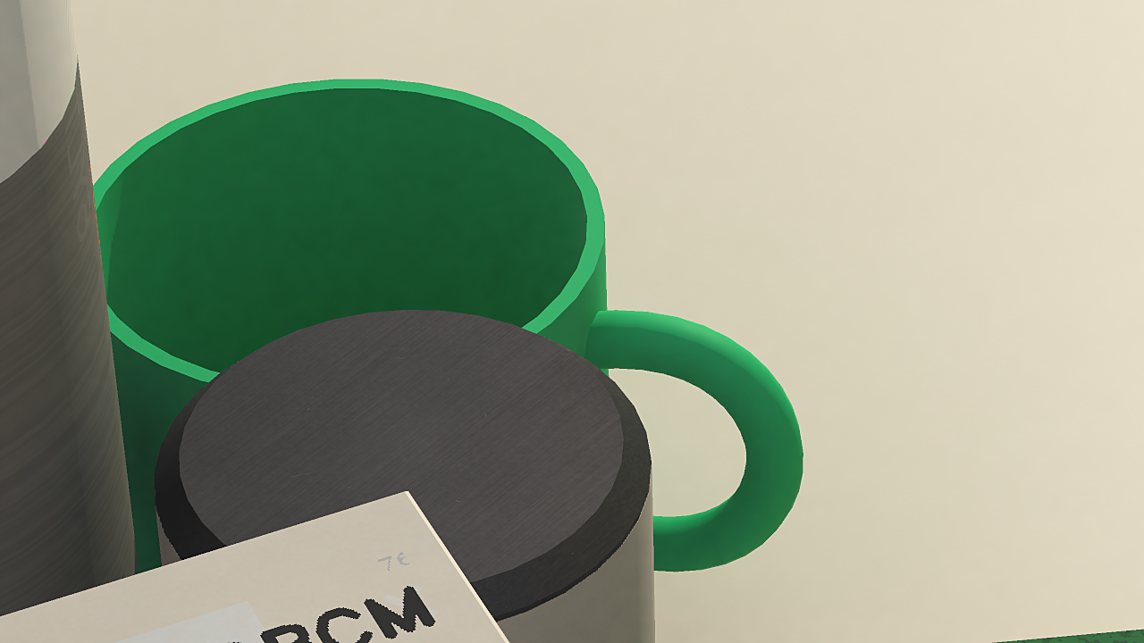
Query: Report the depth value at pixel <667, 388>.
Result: roughly 0.803 metres
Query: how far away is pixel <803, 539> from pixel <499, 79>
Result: roughly 0.162 metres
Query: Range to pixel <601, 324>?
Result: roughly 0.710 metres
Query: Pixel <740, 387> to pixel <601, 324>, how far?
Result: roughly 0.026 metres
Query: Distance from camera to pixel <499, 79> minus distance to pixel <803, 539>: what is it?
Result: roughly 0.121 metres
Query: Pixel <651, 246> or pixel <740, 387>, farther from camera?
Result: pixel <651, 246>
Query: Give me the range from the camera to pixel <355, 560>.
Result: roughly 0.530 metres
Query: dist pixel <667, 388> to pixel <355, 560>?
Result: roughly 0.278 metres
